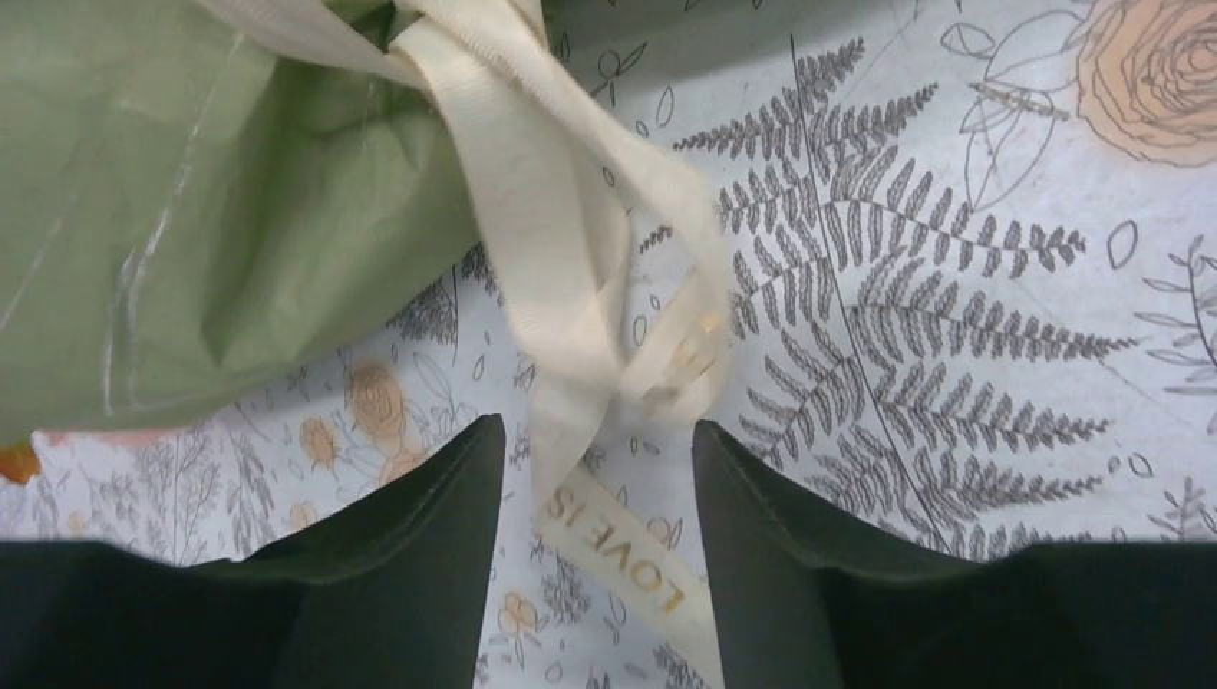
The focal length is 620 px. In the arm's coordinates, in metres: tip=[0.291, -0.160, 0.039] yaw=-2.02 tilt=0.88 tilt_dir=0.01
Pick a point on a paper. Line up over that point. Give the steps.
Paper: at (960, 175)
Going straight down, the gripper lands at: (643, 411)
Gap right in the image ≈ 0.073 m
Gap up in the image ≈ 0.058 m
Image right, in the arm's axes = (cos(yaw), sin(yaw)) = (cos(-2.02), sin(-2.02)) = (-0.434, -0.901)
Image up, in the arm's axes = (-sin(yaw), cos(yaw)) = (0.901, -0.434)
Move = gap right × image right + gap up × image up = 0.073 × (-0.434, -0.901) + 0.058 × (0.901, -0.434) = (0.021, -0.091) m
New position = tip + move = (0.291, -0.160) + (0.021, -0.091) = (0.312, -0.251) m
Distance to move = √(0.021² + (-0.091)²) = 0.093 m
Lined up already (within 0.02 m)? 0.093 ≥ 0.02, so no
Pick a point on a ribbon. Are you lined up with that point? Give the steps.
Ribbon: at (538, 137)
Going straight down, the gripper lands at: (643, 411)
Gap right in the image ≈ -0.004 m
Gap up in the image ≈ 0.064 m
Image right, in the arm's axes = (cos(yaw), sin(yaw)) = (cos(-2.02), sin(-2.02)) = (-0.434, -0.901)
Image up, in the arm's axes = (-sin(yaw), cos(yaw)) = (0.901, -0.434)
Move = gap right × image right + gap up × image up = -0.004 × (-0.434, -0.901) + 0.064 × (0.901, -0.434) = (0.059, -0.024) m
New position = tip + move = (0.291, -0.160) + (0.059, -0.024) = (0.350, -0.184) m
Distance to move = √(0.059² + (-0.024)²) = 0.064 m
Lined up (within 0.02 m)? 0.064 ≥ 0.02, so no
